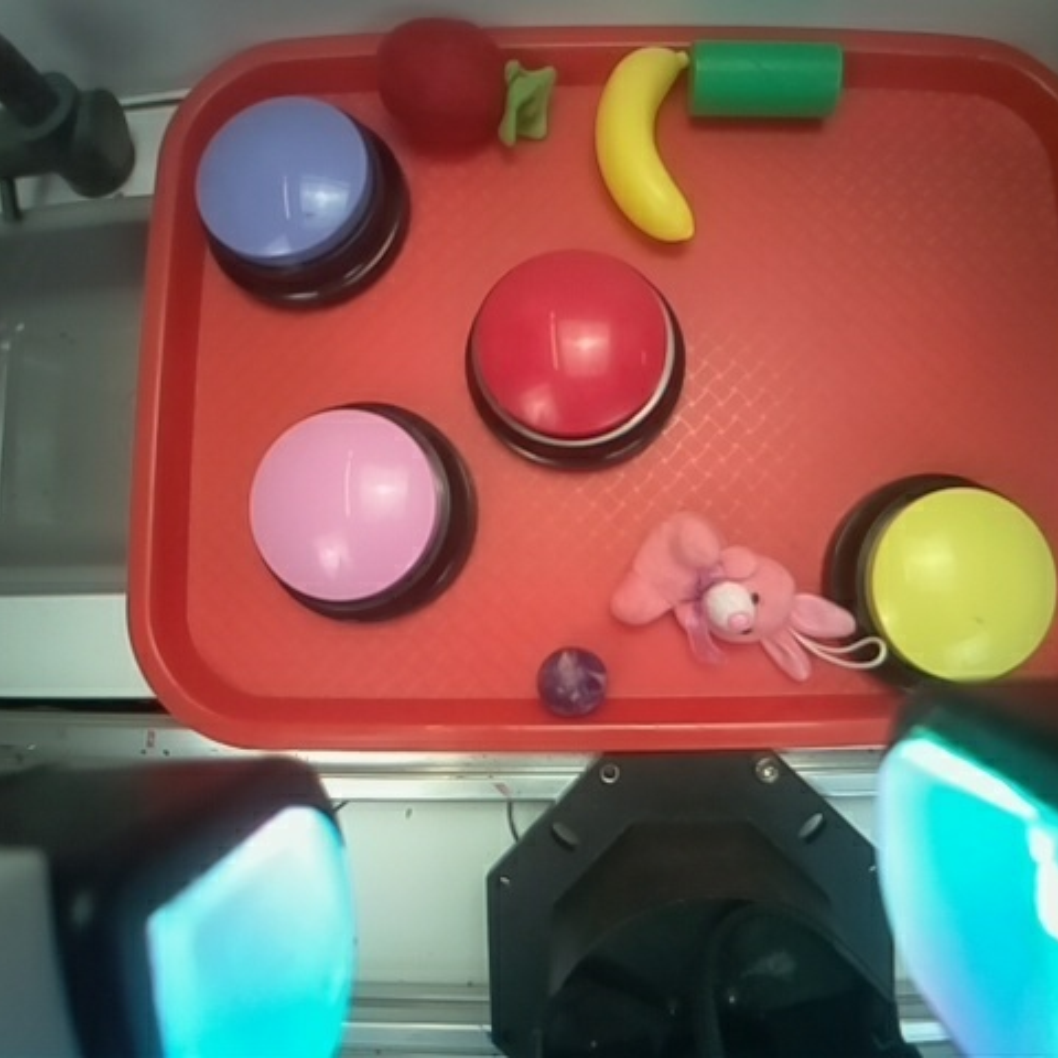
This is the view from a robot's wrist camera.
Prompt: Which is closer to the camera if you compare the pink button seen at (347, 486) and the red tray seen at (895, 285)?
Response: the pink button

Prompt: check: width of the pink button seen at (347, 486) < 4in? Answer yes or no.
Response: yes

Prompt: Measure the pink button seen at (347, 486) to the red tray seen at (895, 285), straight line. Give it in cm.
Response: around 23.6cm

